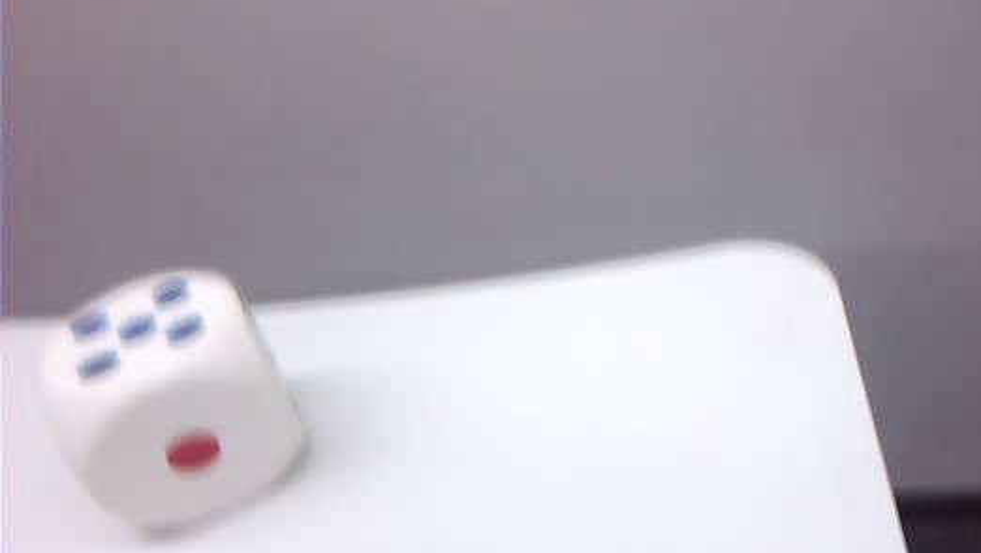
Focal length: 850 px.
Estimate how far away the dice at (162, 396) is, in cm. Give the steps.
True span ≈ 10.7 cm
Endpoints: (112, 292), (217, 509)
Span in pixels = √((217 - 112)² + (509 - 292)²) = 241 px
Depth = focal length · true span / span in pixels = 850 · 10.7 / 241 = 37.7 cm
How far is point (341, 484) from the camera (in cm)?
38.8
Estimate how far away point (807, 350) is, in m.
0.416
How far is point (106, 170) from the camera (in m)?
0.858
